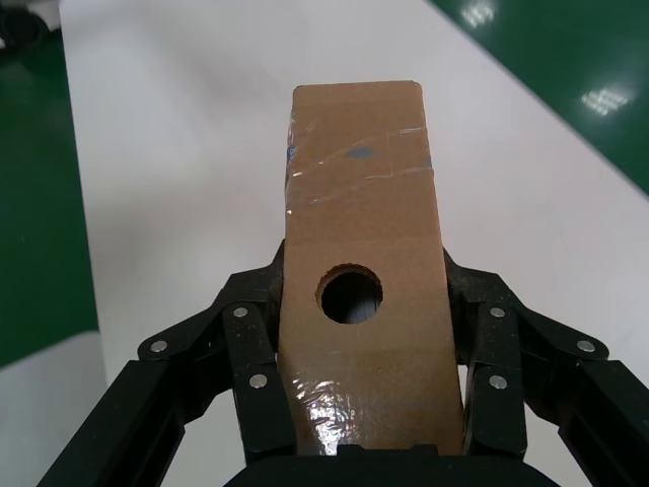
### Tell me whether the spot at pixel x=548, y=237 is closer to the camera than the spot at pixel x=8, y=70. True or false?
true

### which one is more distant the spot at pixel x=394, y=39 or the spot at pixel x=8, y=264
the spot at pixel x=8, y=264

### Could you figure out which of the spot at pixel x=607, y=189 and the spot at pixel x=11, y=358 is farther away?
the spot at pixel x=11, y=358

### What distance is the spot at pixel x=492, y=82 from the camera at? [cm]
approximately 57.2 cm

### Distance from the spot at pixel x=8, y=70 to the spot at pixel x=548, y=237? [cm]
approximately 228.3 cm

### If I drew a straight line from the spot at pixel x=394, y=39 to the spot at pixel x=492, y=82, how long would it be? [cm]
approximately 16.7 cm

